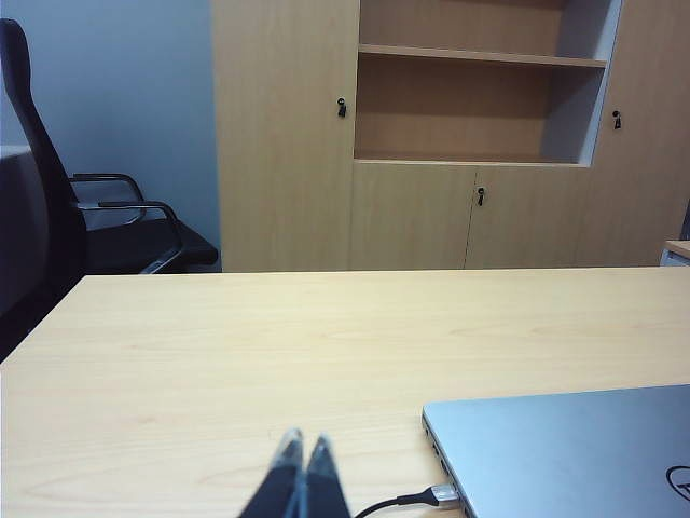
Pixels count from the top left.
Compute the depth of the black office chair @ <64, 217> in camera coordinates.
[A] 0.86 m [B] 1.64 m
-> B
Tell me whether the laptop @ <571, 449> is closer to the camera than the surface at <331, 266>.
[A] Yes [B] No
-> A
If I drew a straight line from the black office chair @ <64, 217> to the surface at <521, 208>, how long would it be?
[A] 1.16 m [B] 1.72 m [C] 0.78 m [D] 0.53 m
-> B
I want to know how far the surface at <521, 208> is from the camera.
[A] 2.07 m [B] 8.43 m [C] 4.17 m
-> A
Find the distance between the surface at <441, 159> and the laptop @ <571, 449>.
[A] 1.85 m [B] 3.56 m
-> A
